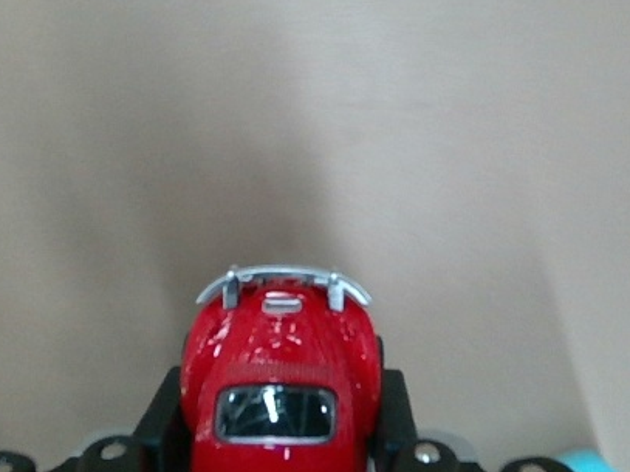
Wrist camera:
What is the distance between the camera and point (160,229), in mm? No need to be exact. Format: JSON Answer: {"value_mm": 273}
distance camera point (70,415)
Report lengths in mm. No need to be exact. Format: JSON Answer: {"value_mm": 291}
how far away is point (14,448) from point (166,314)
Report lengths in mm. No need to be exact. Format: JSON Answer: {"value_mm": 98}
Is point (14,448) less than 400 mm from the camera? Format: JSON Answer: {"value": true}
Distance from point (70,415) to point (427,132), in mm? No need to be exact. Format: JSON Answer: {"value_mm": 213}
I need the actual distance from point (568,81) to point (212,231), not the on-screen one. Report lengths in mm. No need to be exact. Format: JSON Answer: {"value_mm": 177}
